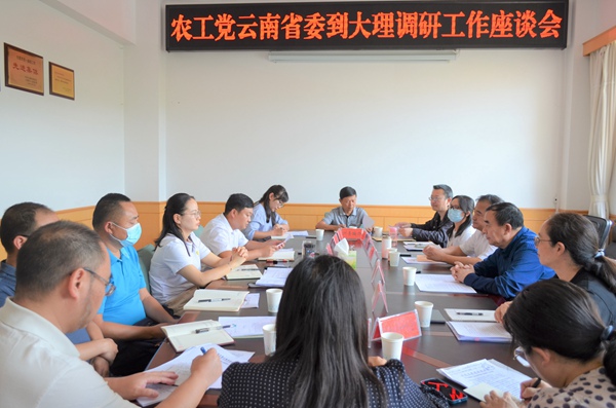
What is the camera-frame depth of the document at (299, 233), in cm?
450.2
